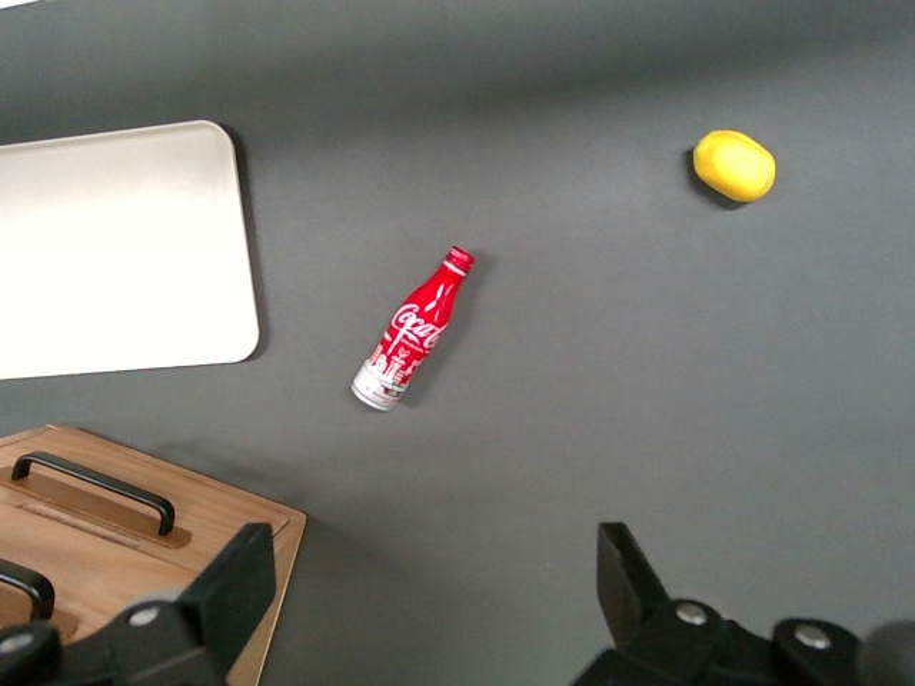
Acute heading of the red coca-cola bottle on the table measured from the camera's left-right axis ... 57 deg
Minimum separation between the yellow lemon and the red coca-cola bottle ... 237mm
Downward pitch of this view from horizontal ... 80 deg
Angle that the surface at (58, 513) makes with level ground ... 88 deg
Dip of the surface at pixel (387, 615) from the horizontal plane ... 0 deg
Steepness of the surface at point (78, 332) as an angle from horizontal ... 0 deg
